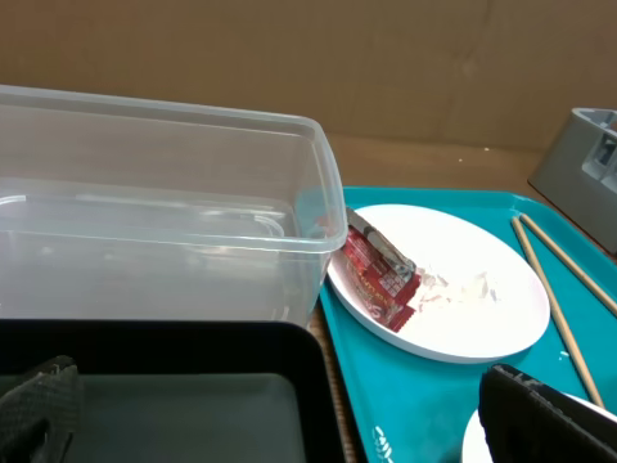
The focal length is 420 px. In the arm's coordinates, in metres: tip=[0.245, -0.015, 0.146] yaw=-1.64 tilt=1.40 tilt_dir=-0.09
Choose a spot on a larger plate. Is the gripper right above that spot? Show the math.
Larger plate: pixel (487, 323)
Where the gripper would land: below the image
Offset right in the image ≈ 0.182 m
Offset up in the image ≈ 0.166 m
Image right, in the arm's axes = (cos(yaw), sin(yaw)) = (cos(-1.64), sin(-1.64)) = (-0.069, -0.998)
Image up, in the arm's axes = (-sin(yaw), cos(yaw)) = (0.998, -0.069)
Move = offset right × image right + offset up × image up = 0.182 × (-0.069, -0.998) + 0.166 × (0.998, -0.069) = (0.153, -0.193) m
Target = tip + move = (0.245, -0.015) + (0.153, -0.193) = (0.398, -0.208) m
Length of the move = √(0.153² + (-0.193)²) = 0.246 m
Lined up (within 0.02 m)? 0.246 ≥ 0.02, so no
